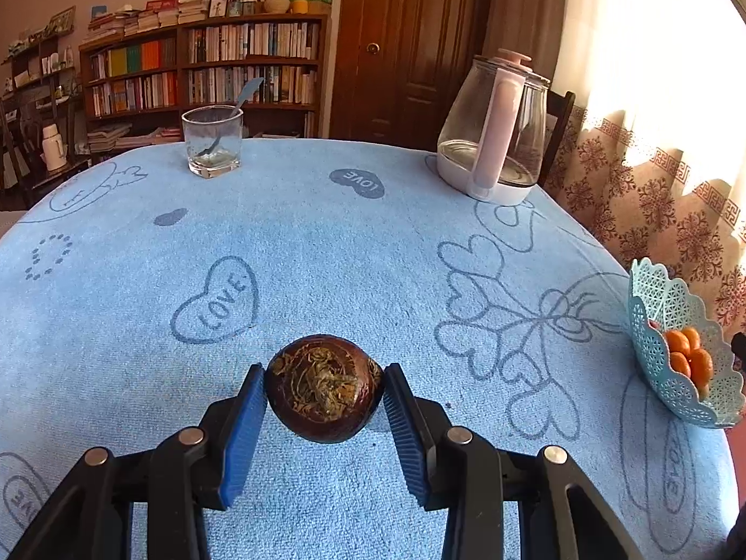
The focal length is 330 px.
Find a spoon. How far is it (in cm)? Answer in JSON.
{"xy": [251, 83], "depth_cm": 29.7}
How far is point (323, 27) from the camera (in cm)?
132.9
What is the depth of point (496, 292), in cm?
24.9
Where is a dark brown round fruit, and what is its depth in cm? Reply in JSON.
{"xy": [323, 385], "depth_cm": 10.7}
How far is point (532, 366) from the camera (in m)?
0.20
